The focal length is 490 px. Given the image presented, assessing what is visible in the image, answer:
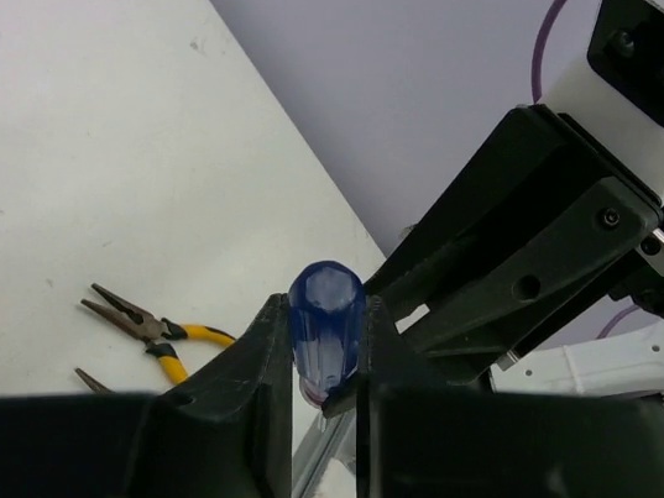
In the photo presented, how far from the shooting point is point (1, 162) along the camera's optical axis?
39.1 cm

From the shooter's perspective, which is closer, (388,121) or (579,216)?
(579,216)

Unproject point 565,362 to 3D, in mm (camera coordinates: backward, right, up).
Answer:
(-467, 231, -113)

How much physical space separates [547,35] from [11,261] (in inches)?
25.20

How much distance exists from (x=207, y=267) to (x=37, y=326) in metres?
0.174

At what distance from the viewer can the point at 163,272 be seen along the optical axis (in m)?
0.462

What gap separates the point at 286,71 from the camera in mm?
767

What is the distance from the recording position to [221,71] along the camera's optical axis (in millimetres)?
671

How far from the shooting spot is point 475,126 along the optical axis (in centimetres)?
69.5

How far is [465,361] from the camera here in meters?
0.195

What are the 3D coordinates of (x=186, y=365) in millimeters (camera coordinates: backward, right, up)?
(-437, -131, -105)

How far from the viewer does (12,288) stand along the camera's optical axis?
0.358 meters

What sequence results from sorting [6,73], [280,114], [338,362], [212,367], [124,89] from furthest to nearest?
1. [280,114]
2. [124,89]
3. [6,73]
4. [338,362]
5. [212,367]

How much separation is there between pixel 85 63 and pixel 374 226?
0.478m

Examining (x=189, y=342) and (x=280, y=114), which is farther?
(x=280, y=114)

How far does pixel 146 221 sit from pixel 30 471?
1.545ft

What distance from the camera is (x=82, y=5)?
52.7 cm

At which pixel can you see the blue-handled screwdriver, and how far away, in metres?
(328, 335), 0.135 metres
